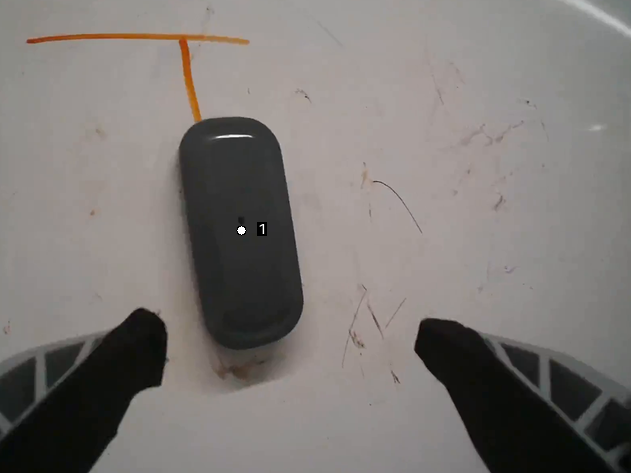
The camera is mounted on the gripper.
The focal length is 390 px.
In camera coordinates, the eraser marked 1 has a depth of 20.4 centimeters.
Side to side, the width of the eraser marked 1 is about 5.8 centimeters.
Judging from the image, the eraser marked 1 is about 12.6 centimeters long.
